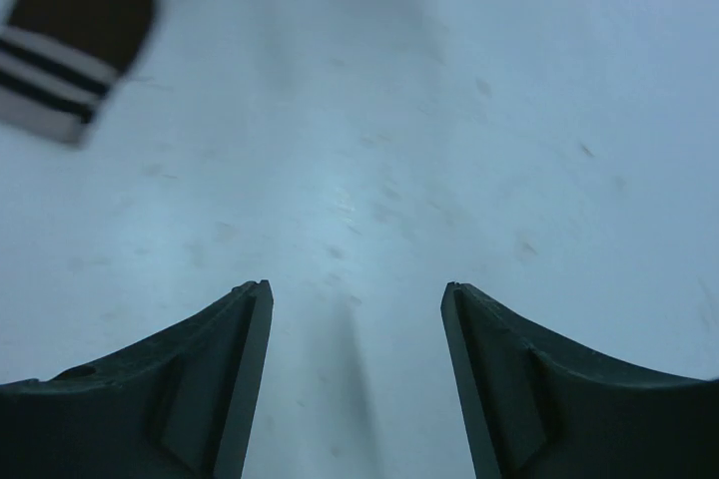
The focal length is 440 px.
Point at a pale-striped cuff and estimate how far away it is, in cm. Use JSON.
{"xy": [37, 85], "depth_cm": 26.3}
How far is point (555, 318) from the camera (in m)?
0.31
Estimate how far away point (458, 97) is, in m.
0.32
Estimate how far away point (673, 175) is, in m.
0.34
